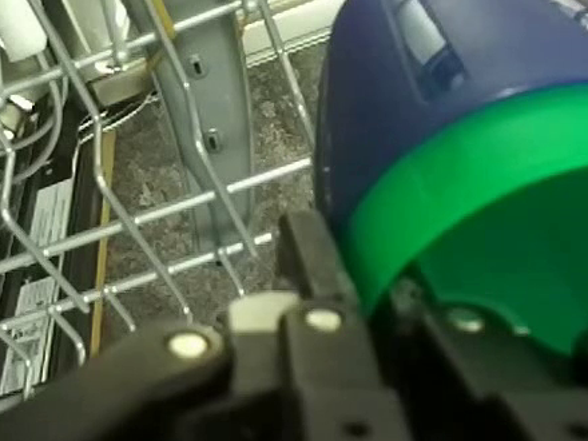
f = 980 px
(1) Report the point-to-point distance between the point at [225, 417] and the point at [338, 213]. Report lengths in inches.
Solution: 2.1
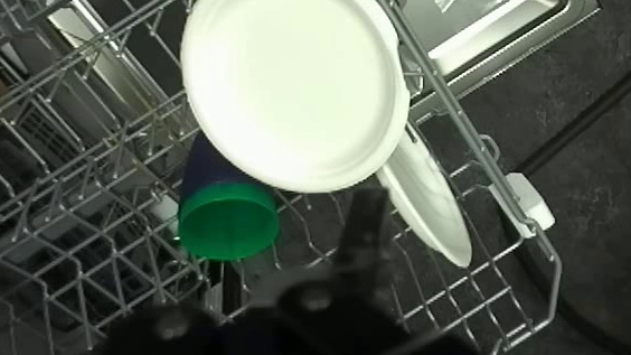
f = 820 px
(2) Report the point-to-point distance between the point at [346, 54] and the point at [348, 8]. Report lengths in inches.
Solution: 1.4
